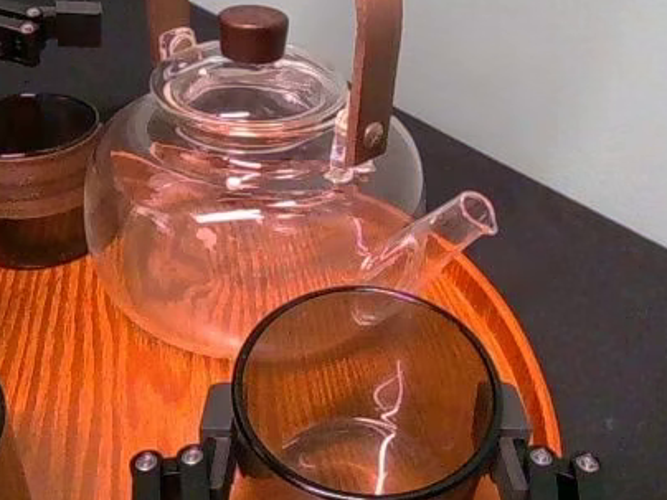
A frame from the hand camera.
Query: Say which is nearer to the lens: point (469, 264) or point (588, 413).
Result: point (588, 413)
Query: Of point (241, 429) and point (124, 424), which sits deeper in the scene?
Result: point (124, 424)
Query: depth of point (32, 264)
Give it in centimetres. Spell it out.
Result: thirty centimetres
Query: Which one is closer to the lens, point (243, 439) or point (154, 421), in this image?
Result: point (243, 439)
